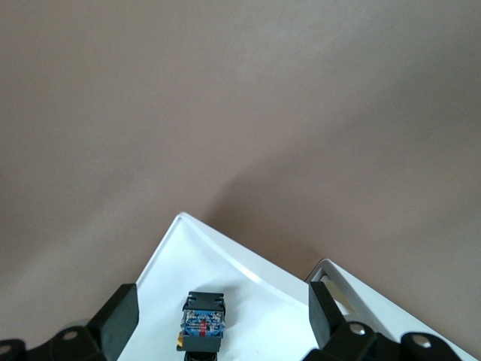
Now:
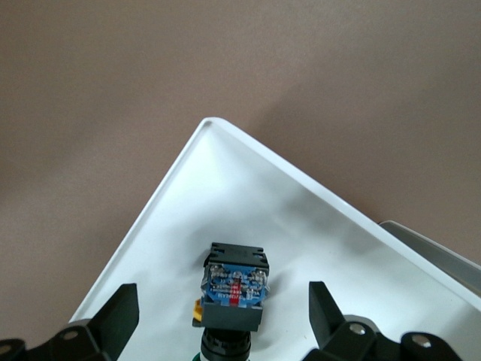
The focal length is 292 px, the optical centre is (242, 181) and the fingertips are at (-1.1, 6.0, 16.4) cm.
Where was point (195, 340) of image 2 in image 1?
[179, 359]
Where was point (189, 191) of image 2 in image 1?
[172, 260]
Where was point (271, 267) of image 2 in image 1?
[228, 308]
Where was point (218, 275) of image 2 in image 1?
[191, 317]
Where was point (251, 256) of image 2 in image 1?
[213, 302]
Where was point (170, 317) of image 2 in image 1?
[163, 343]
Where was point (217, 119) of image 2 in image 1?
[186, 215]
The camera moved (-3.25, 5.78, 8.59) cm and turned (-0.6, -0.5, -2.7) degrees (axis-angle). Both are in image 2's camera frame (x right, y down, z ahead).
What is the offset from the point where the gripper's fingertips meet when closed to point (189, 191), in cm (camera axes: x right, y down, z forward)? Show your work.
In image 1: (172, 260)
Lens distortion: small
With the camera's turn undone = (172, 260) rotated by (0.6, 0.5, 2.7) degrees = (171, 253)
Parallax in y = 253 − 191 = 62 px
Pixels from centre = 253 − 181 = 72 px
Depth = (focal length × move down − pixels from centre × move ahead) ÷ parallax = (292 × 5.78 − 72 × 8.59) ÷ 62 = (1687.76 − 618.48) ÷ 62 = 1069.28 ÷ 62 = 17.2 cm
Right of the camera = (x − centre x) × depth ÷ focal length = (189 − 242) × 17.2 ÷ 292 = -3.1 cm
Down from the camera = (y − centre y) × depth ÷ focal length = (191 − 181) × 17.2 ÷ 292 = 0.6 cm
From the fingertips = (right, down, depth) − fingertips = (-3.1, 0.6, 17.2) − (-1.1, 6.0, 16.4) = (-2.0, -5.4, 0.8) cm
Between the fingers? no
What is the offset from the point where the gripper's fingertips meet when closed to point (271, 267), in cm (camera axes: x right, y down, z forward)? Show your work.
In image 1: (228, 308)
Lens distortion: small
With the camera's turn undone = (228, 308) rotated by (0.6, 0.5, 2.7) degrees = (225, 304)
Parallax in x = 225 − 271 = -46 px
Pixels from centre = 225 − 242 = -17 px
Depth = (focal length × move right − pixels from centre × move ahead) ÷ parallax = (292 × (-3.25) − (-17) × 8.59) ÷ (-46) = (-949 − (-146.03)) ÷ (-46) = -802.97 ÷ (-46) = 17.5 cm
Right of the camera = (x − centre x) × depth ÷ focal length = (271 − 242) × 17.5 ÷ 292 = 1.7 cm
Down from the camera = (y − centre y) × depth ÷ focal length = (267 − 181) × 17.5 ÷ 292 = 5.2 cm
From the fingertips = (right, down, depth) − fingertips = (1.7, 5.2, 17.5) − (-1.1, 6.0, 16.4) = (2.8, -0.8, 1.1) cm
Between the fingers? maybe
